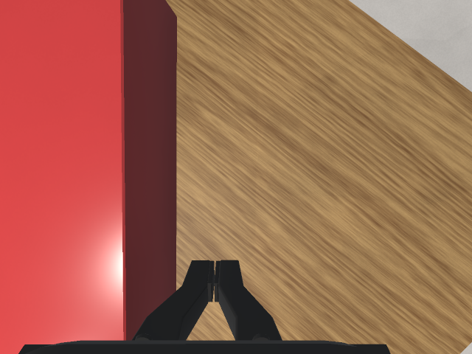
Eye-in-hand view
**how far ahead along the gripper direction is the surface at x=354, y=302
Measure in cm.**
2.3

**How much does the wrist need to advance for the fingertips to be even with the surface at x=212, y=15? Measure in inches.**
3.6

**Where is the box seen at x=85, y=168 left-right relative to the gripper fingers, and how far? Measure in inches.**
left: 2.0

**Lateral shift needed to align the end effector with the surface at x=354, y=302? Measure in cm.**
right: 7.9

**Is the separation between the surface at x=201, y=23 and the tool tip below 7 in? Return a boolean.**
true

